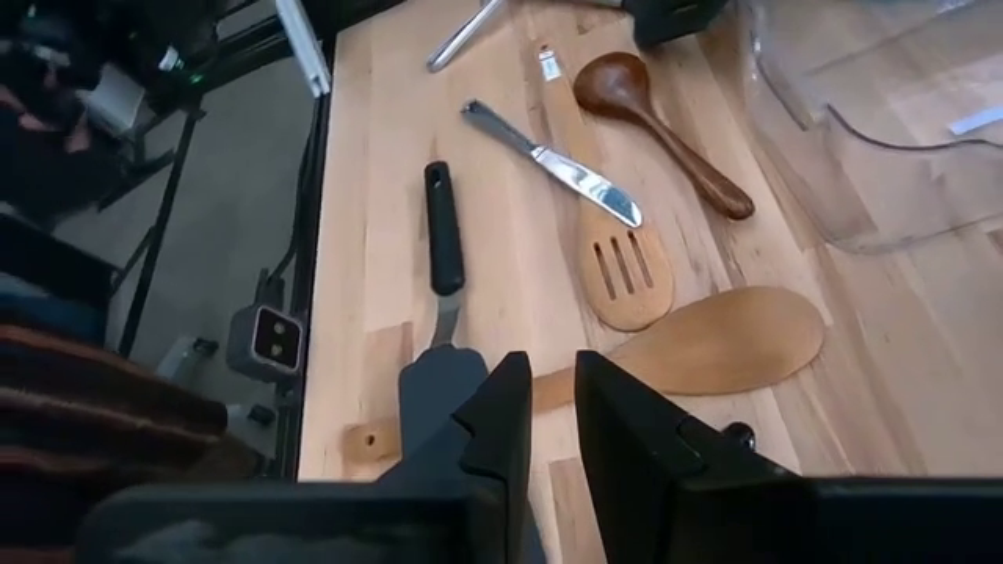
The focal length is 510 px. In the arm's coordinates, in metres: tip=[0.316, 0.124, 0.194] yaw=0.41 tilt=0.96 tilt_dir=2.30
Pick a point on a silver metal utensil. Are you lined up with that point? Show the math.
Silver metal utensil: at (580, 179)
Where the gripper would land if it went straight down: (683, 493)
Error right in the picture ≈ -0.037 m
Error up in the picture ≈ 0.219 m
Picture right, in the arm's axes = (cos(yaw), sin(yaw)) = (cos(0.41), sin(0.41)) = (0.917, 0.399)
Picture up, in the arm's axes = (-sin(yaw), cos(yaw)) = (-0.399, 0.917)
Move = error right × picture right + error up × picture up = -0.037 × (0.917, 0.399) + 0.219 × (-0.399, 0.917) = (-0.121, 0.186) m
New position = tip + move = (0.316, 0.124) + (-0.121, 0.186) = (0.195, 0.310) m
Distance to move = √((-0.121)² + 0.186²) = 0.222 m
Lined up (within 0.02 m)? 0.222 ≥ 0.02, so no
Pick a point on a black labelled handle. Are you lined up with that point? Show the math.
Black labelled handle: at (444, 226)
Where the gripper would land if it went straight down: (683, 493)
Error right in the picture ≈ -0.144 m
Error up in the picture ≈ 0.197 m
Picture right, in the arm's axes = (cos(yaw), sin(yaw)) = (cos(0.41), sin(0.41)) = (0.917, 0.399)
Picture up, in the arm's axes = (-sin(yaw), cos(yaw)) = (-0.399, 0.917)
Move = error right × picture right + error up × picture up = -0.144 × (0.917, 0.399) + 0.197 × (-0.399, 0.917) = (-0.211, 0.123) m
New position = tip + move = (0.316, 0.124) + (-0.211, 0.123) = (0.105, 0.247) m
Distance to move = √((-0.211)² + 0.123²) = 0.244 m
Lined up (within 0.02 m)? 0.244 ≥ 0.02, so no
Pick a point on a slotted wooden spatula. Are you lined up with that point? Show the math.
Slotted wooden spatula: at (624, 271)
Where the gripper would land if it went straight down: (683, 493)
Error right in the picture ≈ -0.015 m
Error up in the picture ≈ 0.136 m
Picture right, in the arm's axes = (cos(yaw), sin(yaw)) = (cos(0.41), sin(0.41)) = (0.917, 0.399)
Picture up, in the arm's axes = (-sin(yaw), cos(yaw)) = (-0.399, 0.917)
Move = error right × picture right + error up × picture up = -0.015 × (0.917, 0.399) + 0.136 × (-0.399, 0.917) = (-0.068, 0.119) m
New position = tip + move = (0.316, 0.124) + (-0.068, 0.119) = (0.248, 0.243) m
Distance to move = √((-0.068)² + 0.119²) = 0.137 m
Lined up (within 0.02 m)? 0.137 ≥ 0.02, so no
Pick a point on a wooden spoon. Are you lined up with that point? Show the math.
Wooden spoon: at (611, 80)
Where the gripper would land if it went straight down: (683, 493)
Error right in the picture ≈ -0.003 m
Error up in the picture ≈ 0.304 m
Picture right, in the arm's axes = (cos(yaw), sin(yaw)) = (cos(0.41), sin(0.41)) = (0.917, 0.399)
Picture up, in the arm's axes = (-sin(yaw), cos(yaw)) = (-0.399, 0.917)
Move = error right × picture right + error up × picture up = -0.003 × (0.917, 0.399) + 0.304 × (-0.399, 0.917) = (-0.124, 0.278) m
New position = tip + move = (0.316, 0.124) + (-0.124, 0.278) = (0.192, 0.402) m
Distance to move = √((-0.124)² + 0.278²) = 0.304 m
Lined up (within 0.02 m)? 0.304 ≥ 0.02, so no
